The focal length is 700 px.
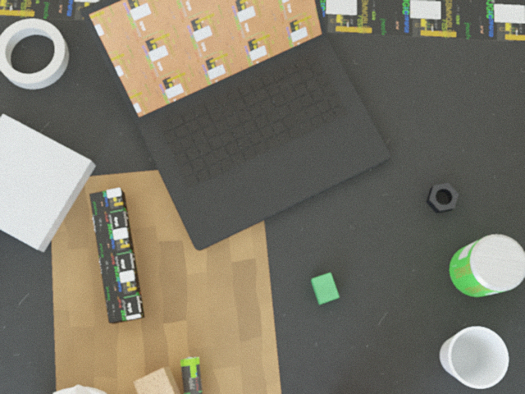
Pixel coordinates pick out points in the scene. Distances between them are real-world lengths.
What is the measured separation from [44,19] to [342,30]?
0.881 metres

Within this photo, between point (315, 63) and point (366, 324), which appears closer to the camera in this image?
point (366, 324)

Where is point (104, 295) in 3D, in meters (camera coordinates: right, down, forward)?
(-0.219, 0.136, 0.965)

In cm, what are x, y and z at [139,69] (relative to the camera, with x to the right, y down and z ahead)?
(-17.4, -18.1, 98.7)

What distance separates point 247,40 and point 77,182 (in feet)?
1.059

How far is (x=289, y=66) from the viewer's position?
1063 mm

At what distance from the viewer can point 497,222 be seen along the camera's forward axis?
3.368ft

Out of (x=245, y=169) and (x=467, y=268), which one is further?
(x=245, y=169)

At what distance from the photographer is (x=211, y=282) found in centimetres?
100.5

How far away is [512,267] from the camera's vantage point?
902mm

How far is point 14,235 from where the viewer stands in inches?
38.88

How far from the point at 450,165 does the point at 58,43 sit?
62.1 centimetres

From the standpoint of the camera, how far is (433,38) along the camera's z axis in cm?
108.8

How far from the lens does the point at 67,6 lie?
1.779 metres

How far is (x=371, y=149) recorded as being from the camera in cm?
103.6

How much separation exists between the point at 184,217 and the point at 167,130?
135 millimetres
